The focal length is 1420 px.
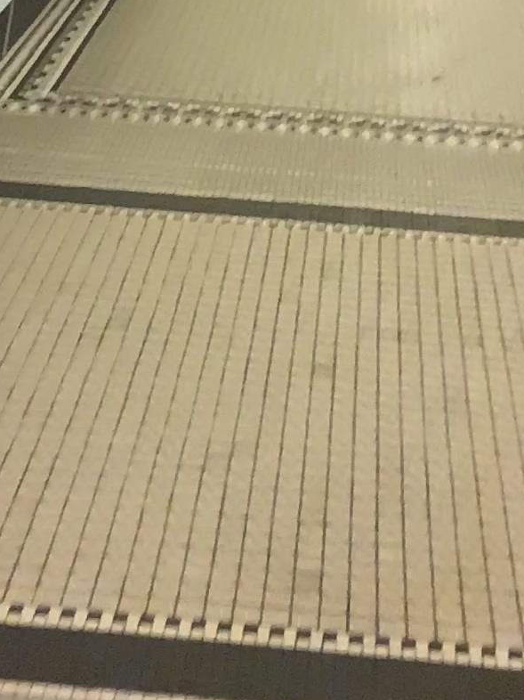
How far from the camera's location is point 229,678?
2.11 meters

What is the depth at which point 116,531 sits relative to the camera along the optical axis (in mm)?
2400

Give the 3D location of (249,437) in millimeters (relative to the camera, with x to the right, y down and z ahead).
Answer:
(-23, 161, 2663)

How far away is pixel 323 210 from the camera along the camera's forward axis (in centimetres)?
356

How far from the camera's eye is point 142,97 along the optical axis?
14.0 feet

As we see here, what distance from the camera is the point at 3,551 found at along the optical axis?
233 centimetres

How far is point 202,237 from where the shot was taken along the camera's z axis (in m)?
3.38

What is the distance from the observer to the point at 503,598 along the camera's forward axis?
2296 mm

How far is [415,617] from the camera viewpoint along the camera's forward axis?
224cm

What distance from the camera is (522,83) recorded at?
4499mm

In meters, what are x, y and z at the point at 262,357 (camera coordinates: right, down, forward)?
(0.00, 0.01, 2.91)
